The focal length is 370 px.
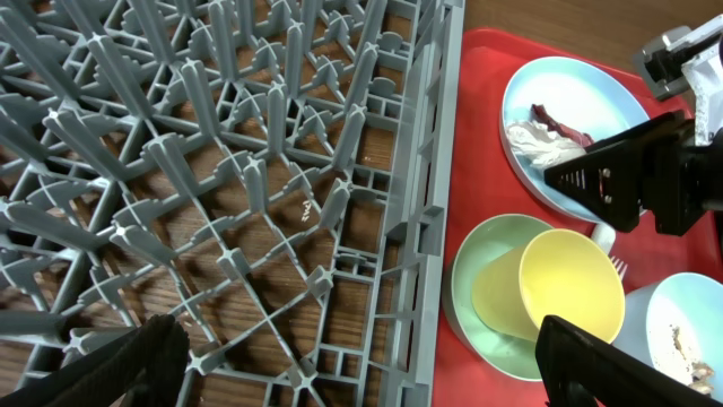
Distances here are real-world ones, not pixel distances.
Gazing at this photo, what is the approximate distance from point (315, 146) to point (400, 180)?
0.08 meters

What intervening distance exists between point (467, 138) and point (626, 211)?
0.15 m

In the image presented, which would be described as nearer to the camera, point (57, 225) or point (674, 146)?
point (57, 225)

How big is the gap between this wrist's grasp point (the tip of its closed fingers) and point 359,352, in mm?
185

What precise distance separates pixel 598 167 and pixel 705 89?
76mm

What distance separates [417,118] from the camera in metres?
0.28

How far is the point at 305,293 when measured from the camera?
0.875 ft

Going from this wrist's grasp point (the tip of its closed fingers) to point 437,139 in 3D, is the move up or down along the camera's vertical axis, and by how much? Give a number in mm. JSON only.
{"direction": "up", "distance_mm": 75}

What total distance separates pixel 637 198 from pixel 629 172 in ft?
0.07

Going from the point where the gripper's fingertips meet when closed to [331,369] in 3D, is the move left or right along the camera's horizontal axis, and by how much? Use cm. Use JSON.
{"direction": "left", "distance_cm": 2.1}

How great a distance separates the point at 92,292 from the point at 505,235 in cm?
30.1

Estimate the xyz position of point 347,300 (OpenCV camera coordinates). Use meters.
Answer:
(-0.012, 0.073, 0.282)

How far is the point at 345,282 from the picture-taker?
28.6 centimetres

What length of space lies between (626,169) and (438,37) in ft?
0.54

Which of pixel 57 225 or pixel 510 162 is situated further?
pixel 510 162

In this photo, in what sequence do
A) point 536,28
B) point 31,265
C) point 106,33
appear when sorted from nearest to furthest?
point 31,265 → point 106,33 → point 536,28

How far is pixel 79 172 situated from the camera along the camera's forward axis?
0.851 feet

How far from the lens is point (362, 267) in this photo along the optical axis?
290 mm

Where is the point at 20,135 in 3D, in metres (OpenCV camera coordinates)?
(-0.219, -0.045, 0.233)

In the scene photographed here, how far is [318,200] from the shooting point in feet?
0.99

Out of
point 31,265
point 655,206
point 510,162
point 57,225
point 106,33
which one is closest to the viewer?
point 57,225

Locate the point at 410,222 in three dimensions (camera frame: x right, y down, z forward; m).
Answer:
(0.032, 0.012, 0.248)

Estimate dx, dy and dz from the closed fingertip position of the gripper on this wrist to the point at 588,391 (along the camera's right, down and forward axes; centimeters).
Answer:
(4.8, 0.5, -2.0)

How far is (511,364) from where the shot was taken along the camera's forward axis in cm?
27.1

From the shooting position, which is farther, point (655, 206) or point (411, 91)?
point (411, 91)

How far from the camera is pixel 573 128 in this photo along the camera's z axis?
1.267ft

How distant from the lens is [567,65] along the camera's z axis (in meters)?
0.39
